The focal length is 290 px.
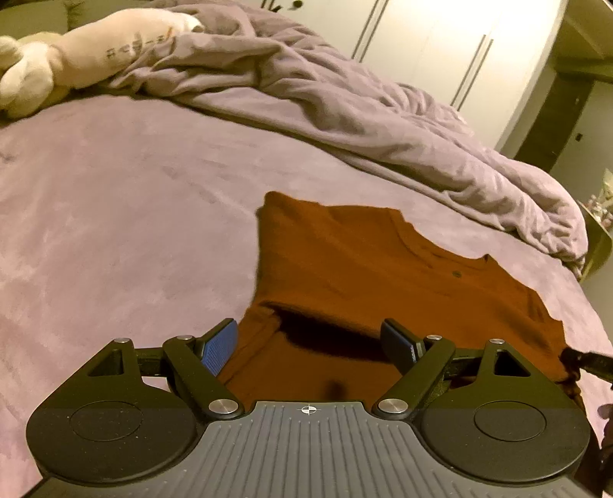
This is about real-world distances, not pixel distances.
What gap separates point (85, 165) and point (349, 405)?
37.8 centimetres

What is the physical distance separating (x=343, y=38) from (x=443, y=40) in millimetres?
718

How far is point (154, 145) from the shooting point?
35.5 centimetres

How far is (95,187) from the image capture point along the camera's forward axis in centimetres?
24.7

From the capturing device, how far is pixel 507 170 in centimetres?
61.9

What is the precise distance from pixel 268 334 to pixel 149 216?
16.9 cm

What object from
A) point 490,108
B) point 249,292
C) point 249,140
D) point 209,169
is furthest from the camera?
point 490,108

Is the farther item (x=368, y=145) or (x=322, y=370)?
(x=368, y=145)

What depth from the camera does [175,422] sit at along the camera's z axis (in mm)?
51

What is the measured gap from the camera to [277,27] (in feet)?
2.642

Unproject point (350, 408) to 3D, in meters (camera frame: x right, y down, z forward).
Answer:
(0.010, 0.037, 0.059)

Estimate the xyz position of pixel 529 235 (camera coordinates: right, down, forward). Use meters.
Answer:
(0.565, -0.038, 0.569)

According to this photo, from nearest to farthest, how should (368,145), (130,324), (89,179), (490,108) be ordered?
1. (130,324)
2. (89,179)
3. (368,145)
4. (490,108)

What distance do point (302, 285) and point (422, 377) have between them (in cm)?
15.5

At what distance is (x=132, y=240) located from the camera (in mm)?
218

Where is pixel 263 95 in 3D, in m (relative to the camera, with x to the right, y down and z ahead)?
(-0.090, -0.320, 0.537)

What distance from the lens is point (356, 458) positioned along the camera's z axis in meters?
0.044

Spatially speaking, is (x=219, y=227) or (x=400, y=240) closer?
(x=219, y=227)

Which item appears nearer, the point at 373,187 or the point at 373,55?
the point at 373,187

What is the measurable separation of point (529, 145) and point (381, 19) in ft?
8.359

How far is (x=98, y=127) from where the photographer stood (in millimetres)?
345

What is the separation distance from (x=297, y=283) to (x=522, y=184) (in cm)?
74.7

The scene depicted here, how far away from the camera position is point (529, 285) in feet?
1.341
